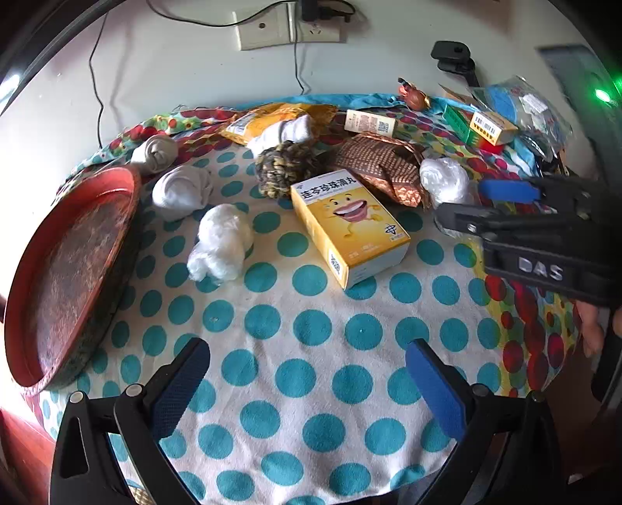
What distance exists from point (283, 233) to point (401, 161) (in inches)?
4.49

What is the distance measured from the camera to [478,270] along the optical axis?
0.16 m

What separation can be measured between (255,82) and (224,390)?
43.1 cm

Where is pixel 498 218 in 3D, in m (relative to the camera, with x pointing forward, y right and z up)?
(0.109, 0.116, 0.029)

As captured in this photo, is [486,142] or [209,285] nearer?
[209,285]

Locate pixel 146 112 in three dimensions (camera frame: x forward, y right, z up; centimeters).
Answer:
(29.2, -29.3, 28.1)

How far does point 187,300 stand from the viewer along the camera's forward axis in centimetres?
15.7

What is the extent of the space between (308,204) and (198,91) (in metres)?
0.35

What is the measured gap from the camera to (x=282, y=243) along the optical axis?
0.588 feet

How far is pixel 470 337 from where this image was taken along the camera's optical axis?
5.12 inches

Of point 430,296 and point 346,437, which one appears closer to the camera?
point 346,437

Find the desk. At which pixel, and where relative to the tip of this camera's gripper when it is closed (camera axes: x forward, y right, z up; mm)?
[311, 350], offset (6, 3, -15)

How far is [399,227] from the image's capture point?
14.7cm

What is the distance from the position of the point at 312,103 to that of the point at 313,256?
11.30 inches

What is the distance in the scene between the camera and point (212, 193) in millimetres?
218

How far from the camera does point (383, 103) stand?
31.8 cm

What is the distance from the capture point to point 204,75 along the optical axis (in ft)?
0.90

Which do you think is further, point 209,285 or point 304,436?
point 209,285
